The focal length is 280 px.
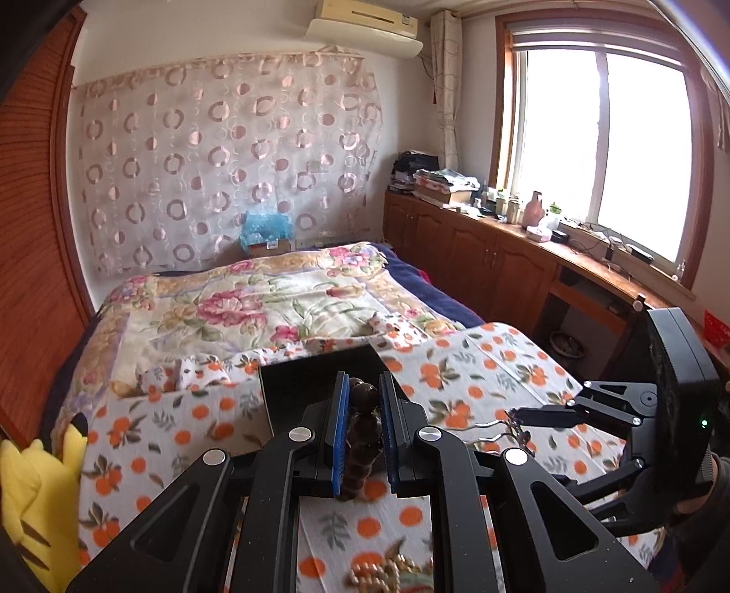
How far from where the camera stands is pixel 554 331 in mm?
1391

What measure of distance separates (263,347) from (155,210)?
149.2 cm

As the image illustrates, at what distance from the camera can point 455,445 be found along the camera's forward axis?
0.073 metres

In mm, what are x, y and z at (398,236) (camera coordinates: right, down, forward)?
(269, -584, 2167)

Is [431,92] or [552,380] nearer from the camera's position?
[552,380]

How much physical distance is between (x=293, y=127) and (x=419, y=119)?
41.78 inches

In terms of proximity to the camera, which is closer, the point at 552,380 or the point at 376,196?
the point at 552,380

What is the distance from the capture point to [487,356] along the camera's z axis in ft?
1.289

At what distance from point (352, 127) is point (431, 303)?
1.527 meters

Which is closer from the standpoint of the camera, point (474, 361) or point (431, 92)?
point (474, 361)

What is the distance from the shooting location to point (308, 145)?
1.716m

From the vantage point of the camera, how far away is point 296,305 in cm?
101.8

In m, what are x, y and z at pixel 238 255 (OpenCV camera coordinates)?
(-0.920, -0.400, 1.876)

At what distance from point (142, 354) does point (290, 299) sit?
1.943ft

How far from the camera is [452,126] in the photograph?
1.709 meters

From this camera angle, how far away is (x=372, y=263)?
1.375 m

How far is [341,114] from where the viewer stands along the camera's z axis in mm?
1670

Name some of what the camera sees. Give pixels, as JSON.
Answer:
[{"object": "yellow plush toy", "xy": [41, 497]}]
